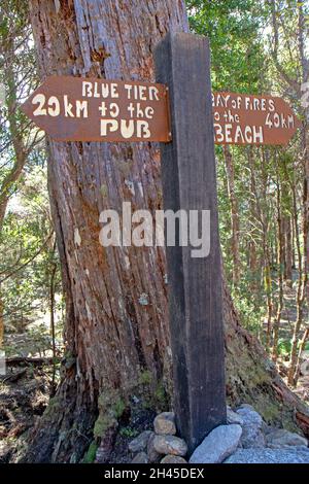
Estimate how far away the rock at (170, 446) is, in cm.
222.3
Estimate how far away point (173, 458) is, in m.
2.149
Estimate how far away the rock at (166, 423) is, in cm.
235.9
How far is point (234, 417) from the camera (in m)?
2.488
